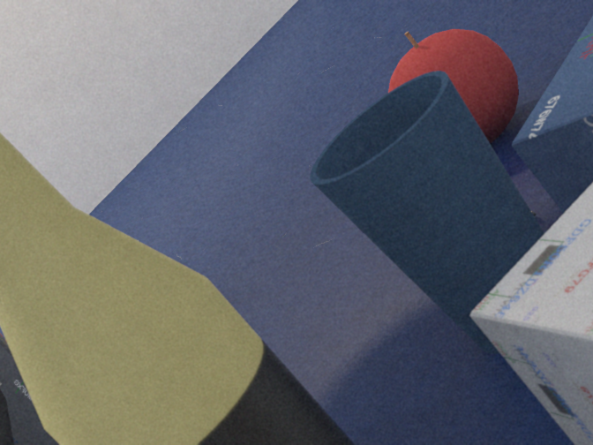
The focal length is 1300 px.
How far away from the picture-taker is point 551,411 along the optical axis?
38.8cm

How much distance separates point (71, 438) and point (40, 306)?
3.6cm

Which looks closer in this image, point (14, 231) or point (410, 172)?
point (14, 231)

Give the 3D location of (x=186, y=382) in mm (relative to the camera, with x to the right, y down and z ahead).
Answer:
(-28, 41, 333)

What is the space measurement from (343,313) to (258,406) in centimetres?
32.2

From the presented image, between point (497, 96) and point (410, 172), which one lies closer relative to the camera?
point (410, 172)

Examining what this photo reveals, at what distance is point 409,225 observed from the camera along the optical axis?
0.488 metres

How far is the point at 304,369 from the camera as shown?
2.098 feet

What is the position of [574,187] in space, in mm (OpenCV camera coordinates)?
(114, -14, 535)

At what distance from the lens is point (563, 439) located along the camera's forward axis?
1.455 ft

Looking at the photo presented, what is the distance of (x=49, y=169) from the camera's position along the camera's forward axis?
1.311 metres

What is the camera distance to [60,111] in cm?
132.6

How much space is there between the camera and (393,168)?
47.6cm

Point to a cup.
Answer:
(431, 195)

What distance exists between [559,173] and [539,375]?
0.582 feet

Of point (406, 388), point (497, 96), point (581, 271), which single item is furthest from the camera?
point (497, 96)

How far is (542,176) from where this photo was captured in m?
0.540

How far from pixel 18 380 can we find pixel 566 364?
33.9cm
